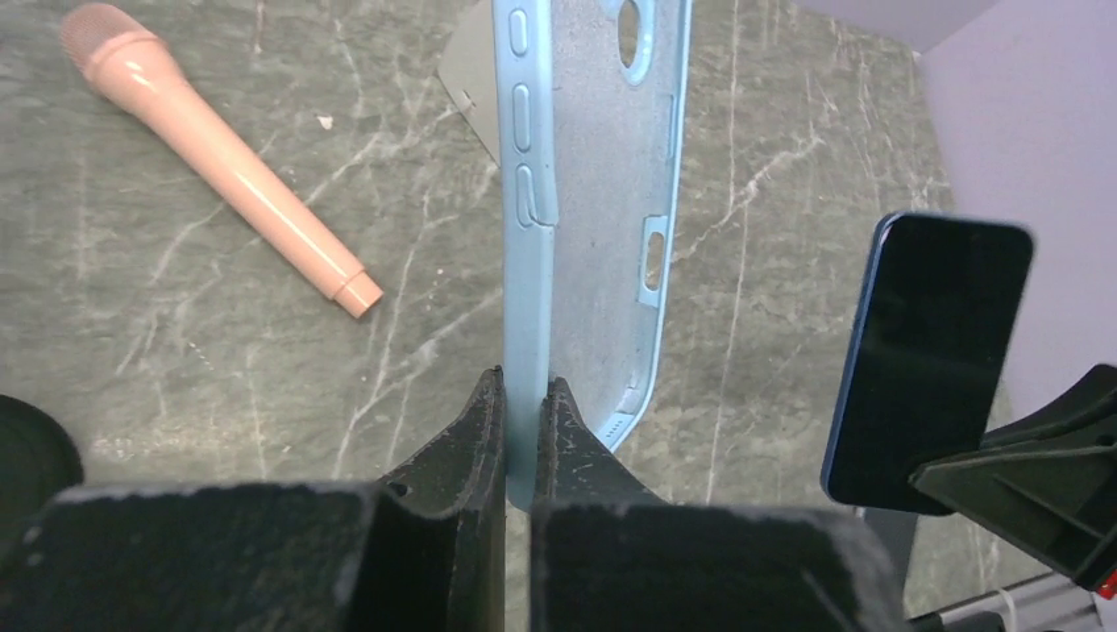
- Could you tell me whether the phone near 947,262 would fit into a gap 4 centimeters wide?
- No
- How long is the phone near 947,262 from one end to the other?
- Approx. 14.2 centimeters
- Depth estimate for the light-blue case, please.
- Approx. 13.7 centimeters
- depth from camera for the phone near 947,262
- Approx. 25.0 centimeters
